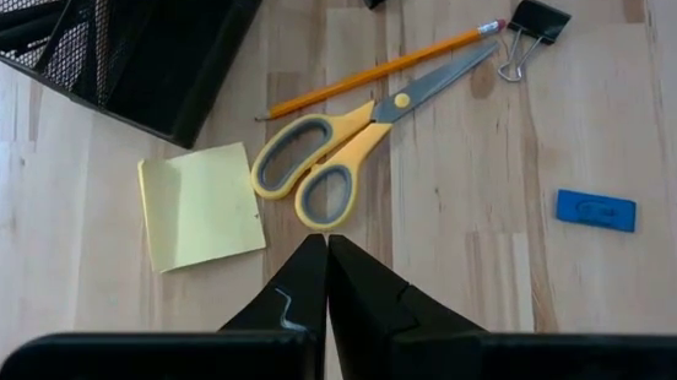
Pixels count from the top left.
What width must the gripper clear to close on the blue block? Tell me briefly.
Answer: It's about 20mm across.
Whats the length of the blue block
Tell me briefly.
Answer: 49mm end to end.
In this picture, how far from the camera is the blue block? Tell me briefly.
Answer: 251mm or so.
